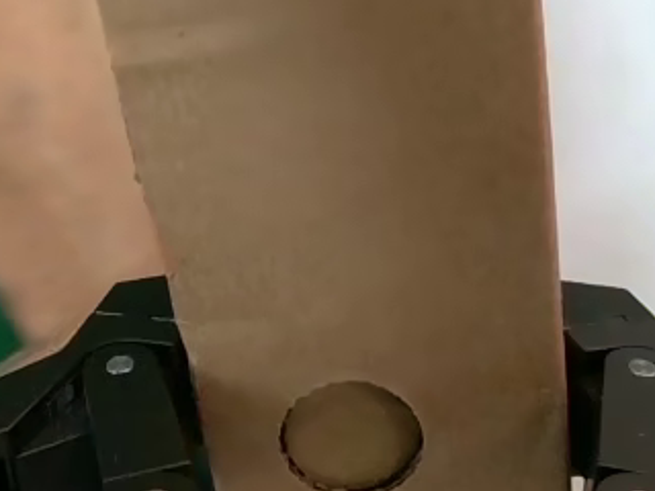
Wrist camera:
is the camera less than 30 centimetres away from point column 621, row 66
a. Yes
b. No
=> b
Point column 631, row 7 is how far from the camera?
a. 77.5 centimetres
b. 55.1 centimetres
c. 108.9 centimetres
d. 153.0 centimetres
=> b
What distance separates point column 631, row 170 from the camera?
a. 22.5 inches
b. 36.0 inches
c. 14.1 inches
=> a
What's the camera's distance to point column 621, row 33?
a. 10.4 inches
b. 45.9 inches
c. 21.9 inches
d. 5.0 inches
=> c
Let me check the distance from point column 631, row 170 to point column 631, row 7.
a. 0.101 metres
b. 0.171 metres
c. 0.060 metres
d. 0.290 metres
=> a
